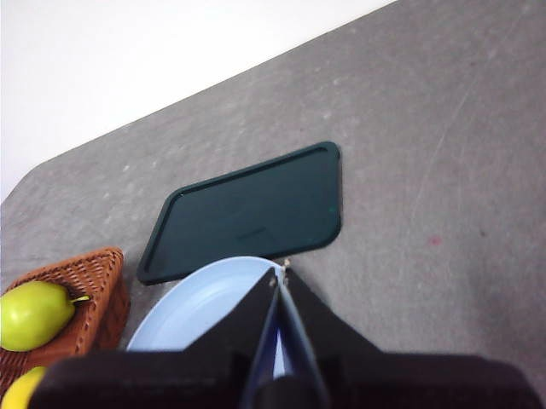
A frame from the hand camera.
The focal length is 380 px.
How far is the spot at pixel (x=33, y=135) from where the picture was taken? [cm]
Roughly 96.5 centimetres.

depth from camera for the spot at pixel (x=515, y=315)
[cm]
Roughly 26.6 centimetres.

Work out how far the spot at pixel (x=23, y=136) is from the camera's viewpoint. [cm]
Roughly 97.0 centimetres.

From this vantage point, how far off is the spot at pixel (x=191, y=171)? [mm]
Roughly 612 millimetres.

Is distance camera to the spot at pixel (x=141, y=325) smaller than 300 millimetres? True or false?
False.

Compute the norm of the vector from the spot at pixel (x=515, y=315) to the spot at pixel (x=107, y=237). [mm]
Roughly 541 millimetres.

